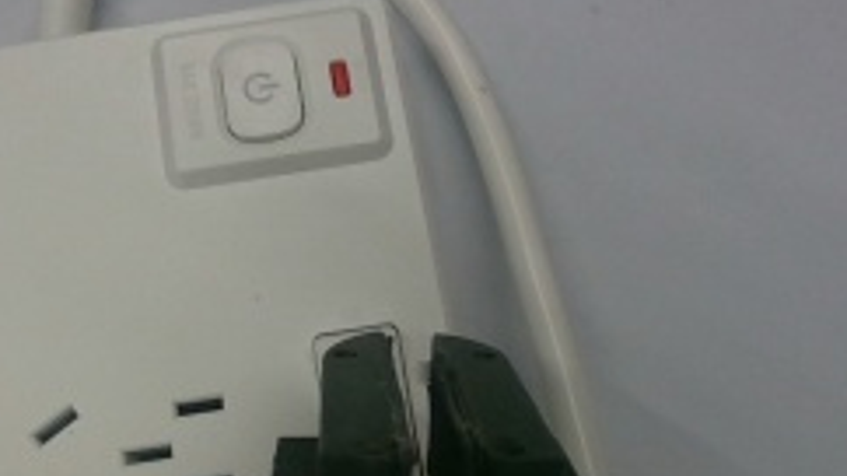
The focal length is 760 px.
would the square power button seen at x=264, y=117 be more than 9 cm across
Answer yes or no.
no
